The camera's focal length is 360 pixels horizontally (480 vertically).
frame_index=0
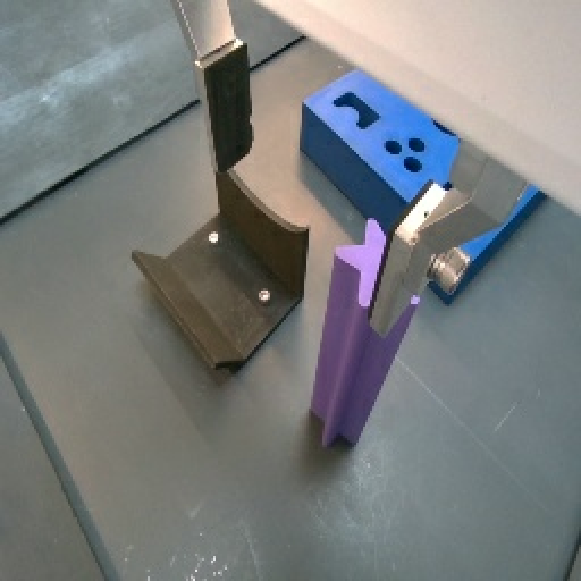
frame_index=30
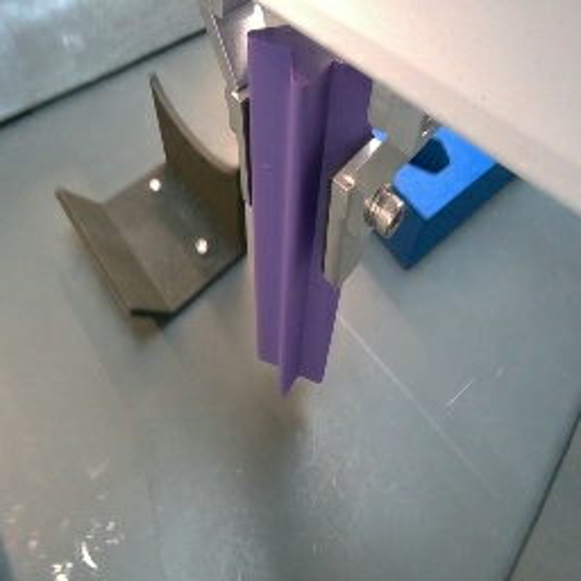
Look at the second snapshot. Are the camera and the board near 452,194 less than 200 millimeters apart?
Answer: nope
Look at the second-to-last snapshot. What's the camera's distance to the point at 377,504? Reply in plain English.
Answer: The point at 377,504 appears at a camera distance of 264 millimeters.
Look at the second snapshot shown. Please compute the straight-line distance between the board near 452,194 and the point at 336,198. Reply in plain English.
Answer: Going straight from the board near 452,194 to the point at 336,198 covers 211 millimeters.
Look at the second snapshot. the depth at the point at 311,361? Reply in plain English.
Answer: The point at 311,361 lies at roughly 206 millimeters from the camera.
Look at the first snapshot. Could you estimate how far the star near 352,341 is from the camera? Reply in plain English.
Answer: Judging by eye, the star near 352,341 is 194 millimeters from the camera.
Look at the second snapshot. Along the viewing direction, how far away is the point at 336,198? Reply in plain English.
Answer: The camera is separated from the point at 336,198 by 116 millimeters.
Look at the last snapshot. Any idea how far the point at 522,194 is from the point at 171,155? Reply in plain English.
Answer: The real-world distance between the point at 522,194 and the point at 171,155 is approximately 357 millimeters.
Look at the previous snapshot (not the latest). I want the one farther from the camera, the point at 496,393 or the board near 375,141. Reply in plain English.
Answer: As for the point at 496,393 and the board near 375,141, the farther away is the board near 375,141.
